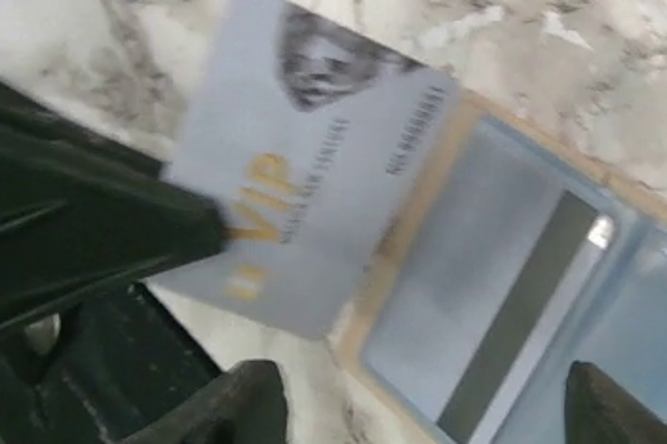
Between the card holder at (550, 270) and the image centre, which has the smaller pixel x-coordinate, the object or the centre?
The centre
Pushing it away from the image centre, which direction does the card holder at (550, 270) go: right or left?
Right
